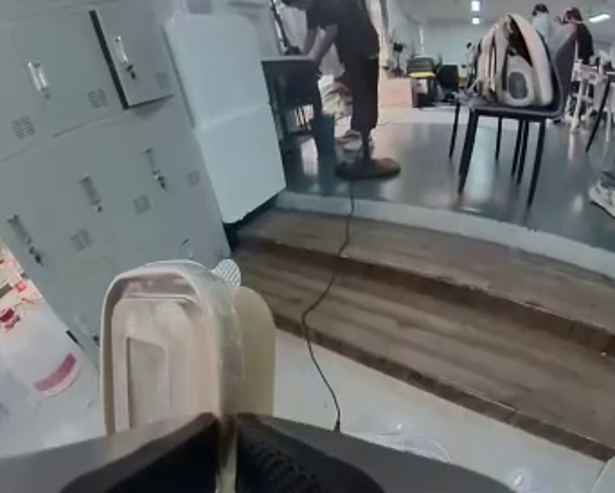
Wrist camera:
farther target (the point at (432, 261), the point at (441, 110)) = point at (441, 110)
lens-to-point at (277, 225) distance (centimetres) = 149.5
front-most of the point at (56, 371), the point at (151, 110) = point at (56, 371)
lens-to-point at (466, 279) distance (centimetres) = 98.0
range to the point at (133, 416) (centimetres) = 12.4
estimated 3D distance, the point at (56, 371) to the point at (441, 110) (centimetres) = 477.5
